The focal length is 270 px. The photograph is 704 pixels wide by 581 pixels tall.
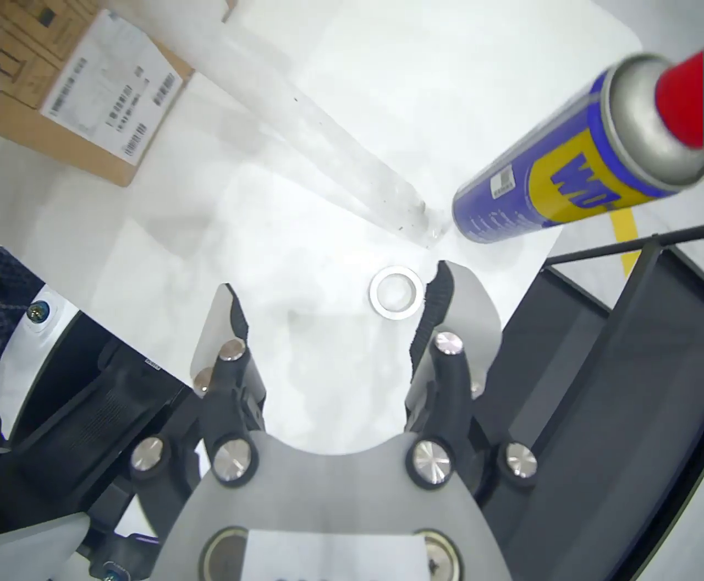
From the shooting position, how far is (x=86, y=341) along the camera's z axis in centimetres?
55.5

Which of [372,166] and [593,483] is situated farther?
[593,483]

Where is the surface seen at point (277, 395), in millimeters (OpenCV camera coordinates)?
(-62, 115, 256)

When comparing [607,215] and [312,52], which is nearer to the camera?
[312,52]

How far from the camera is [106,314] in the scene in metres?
0.27

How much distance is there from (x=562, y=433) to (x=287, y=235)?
1.878 ft

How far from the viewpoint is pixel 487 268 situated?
0.816 feet

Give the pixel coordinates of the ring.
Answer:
[396, 291]

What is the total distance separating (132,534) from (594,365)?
94.5cm

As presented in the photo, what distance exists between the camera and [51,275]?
270mm

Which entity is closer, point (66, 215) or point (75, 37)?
point (75, 37)

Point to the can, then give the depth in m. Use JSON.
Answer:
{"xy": [577, 170], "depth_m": 0.113}

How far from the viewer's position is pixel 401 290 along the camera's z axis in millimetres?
252

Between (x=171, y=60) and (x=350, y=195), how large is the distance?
211 millimetres

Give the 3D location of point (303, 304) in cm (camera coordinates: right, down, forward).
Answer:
(-3.6, 2.5, 25.6)

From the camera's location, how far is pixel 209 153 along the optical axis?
0.861ft

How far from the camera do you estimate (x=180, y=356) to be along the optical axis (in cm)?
26.1

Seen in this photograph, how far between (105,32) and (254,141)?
0.13 m

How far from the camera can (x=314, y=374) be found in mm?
254
